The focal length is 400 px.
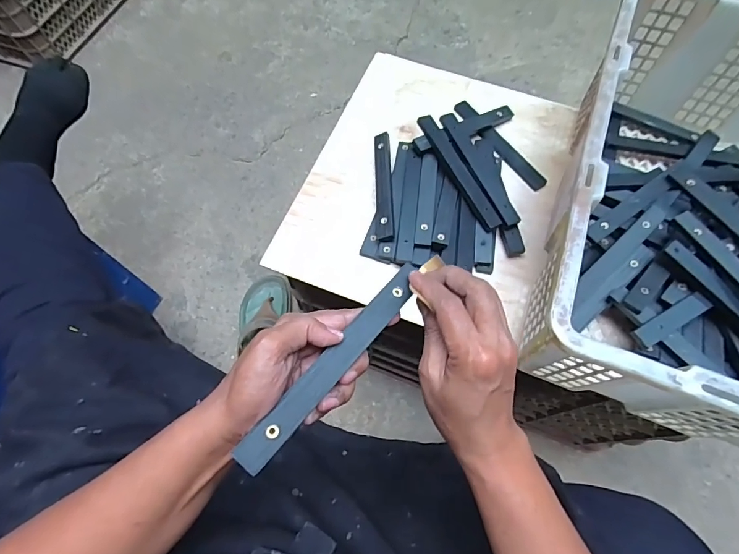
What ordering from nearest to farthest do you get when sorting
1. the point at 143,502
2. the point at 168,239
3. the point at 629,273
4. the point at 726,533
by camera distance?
the point at 143,502 < the point at 629,273 < the point at 726,533 < the point at 168,239

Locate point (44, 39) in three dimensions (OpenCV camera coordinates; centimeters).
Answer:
(-85.9, -62.8, 105.3)

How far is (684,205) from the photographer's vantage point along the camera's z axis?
47.7cm

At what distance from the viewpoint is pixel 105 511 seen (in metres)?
0.23

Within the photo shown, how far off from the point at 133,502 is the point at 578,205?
376 mm

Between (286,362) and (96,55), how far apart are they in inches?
51.20

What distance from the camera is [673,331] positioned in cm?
39.8

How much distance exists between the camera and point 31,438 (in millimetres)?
354

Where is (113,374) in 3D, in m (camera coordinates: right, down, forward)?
(-0.265, 0.101, 0.412)

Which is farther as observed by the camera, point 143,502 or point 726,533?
point 726,533

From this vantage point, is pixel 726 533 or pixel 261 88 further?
pixel 261 88

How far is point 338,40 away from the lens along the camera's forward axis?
1142mm

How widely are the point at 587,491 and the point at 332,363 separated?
25.1 centimetres

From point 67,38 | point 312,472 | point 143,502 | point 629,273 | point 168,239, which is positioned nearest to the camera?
point 143,502

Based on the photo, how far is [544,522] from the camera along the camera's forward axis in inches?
9.86

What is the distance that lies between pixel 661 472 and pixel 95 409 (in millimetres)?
852

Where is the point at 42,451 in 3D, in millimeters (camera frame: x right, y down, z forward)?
(-286, 152, 349)

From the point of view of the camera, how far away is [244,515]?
375mm

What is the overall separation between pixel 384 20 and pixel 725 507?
1.36m

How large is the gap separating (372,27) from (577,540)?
4.177 feet

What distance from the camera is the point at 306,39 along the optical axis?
1150 mm

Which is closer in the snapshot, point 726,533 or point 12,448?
point 12,448

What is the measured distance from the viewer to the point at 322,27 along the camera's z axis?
1.16 metres
